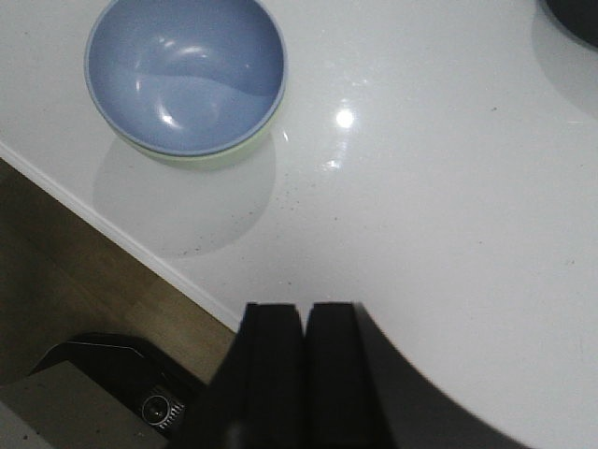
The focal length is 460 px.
- further back: the point at (561, 369) or the point at (288, 314): The point at (561, 369)
- the point at (135, 285) vs the point at (209, 180) closest: The point at (209, 180)
- farther of the point at (49, 166) and the point at (223, 427): The point at (49, 166)
- the point at (28, 308) camera depth: 103.3 centimeters
- measured distance the point at (135, 285) to the point at (561, 369): 92.4 centimeters
- true distance the point at (49, 166) to the point at (209, 180): 12.6 centimeters
